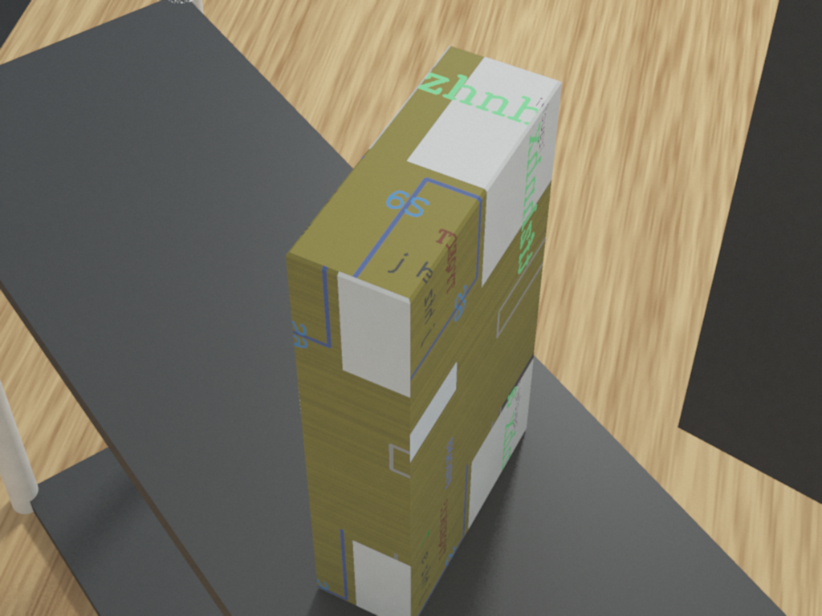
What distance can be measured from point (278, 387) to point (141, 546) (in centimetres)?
34.9

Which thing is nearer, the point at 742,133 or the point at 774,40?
the point at 774,40

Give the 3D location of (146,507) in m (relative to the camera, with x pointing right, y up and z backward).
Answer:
(-0.161, -0.121, -0.879)

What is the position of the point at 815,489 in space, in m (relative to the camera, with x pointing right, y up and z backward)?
(0.215, -0.097, -0.769)

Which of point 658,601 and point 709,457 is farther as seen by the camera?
point 709,457

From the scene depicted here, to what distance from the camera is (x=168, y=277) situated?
1.922ft

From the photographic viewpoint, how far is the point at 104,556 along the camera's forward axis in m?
0.856

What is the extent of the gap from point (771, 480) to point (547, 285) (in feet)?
0.688

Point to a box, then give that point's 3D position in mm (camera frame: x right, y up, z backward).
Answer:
(422, 326), at (3, -5, -371)

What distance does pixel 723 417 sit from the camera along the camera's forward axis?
77.6cm

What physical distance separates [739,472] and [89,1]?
679mm

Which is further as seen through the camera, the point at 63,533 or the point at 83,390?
the point at 63,533

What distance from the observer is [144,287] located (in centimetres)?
58.2

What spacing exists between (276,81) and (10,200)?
1.839 ft

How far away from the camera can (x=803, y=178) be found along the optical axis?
0.636 m

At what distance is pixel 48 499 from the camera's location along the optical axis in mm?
882

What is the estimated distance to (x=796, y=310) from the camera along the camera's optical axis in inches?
27.22

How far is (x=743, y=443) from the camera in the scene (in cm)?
78.0
